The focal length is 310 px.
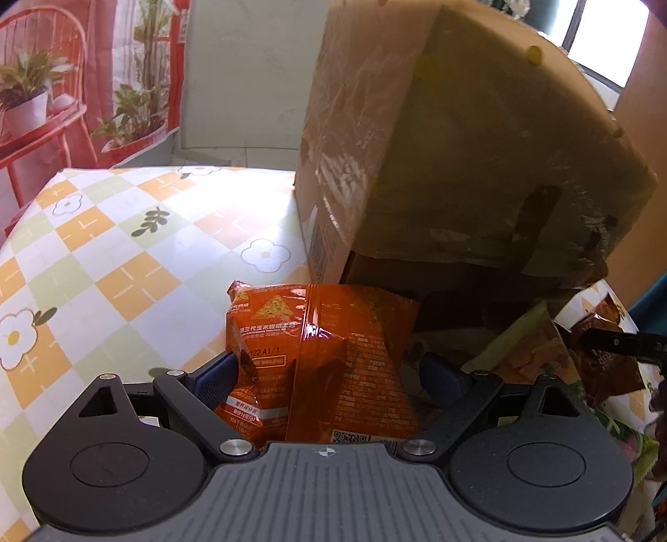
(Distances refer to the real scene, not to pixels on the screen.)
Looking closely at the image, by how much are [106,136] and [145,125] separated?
0.634 ft

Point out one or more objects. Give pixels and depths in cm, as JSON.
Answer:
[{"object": "tilted brown cardboard box", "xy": [459, 146], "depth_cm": 11.9}]

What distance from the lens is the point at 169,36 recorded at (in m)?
0.756

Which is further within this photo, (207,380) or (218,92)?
(218,92)

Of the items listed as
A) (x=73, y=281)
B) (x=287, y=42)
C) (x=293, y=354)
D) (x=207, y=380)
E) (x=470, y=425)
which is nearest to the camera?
(x=470, y=425)

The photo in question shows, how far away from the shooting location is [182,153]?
1312mm

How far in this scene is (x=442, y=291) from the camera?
0.201 metres

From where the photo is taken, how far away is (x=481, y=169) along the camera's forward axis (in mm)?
129

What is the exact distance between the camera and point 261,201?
0.328 m

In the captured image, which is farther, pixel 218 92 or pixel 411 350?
pixel 218 92

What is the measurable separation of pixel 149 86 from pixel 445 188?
1165 millimetres

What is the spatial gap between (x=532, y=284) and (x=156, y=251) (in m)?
0.322

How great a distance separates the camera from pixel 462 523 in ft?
0.118

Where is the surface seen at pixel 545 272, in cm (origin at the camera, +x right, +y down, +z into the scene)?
(17.1, -0.5, 20.6)

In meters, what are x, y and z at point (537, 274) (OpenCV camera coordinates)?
(0.161, -0.002, 0.205)

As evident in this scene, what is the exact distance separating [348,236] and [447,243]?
0.182 ft

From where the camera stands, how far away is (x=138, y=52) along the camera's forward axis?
66.8 cm

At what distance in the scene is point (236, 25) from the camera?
1.009 m
